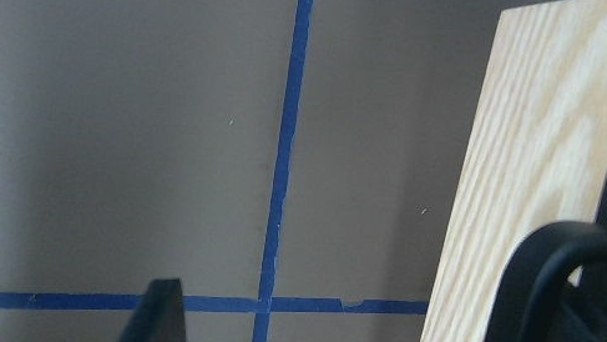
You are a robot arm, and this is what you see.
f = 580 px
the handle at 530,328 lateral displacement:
Right 4 centimeters
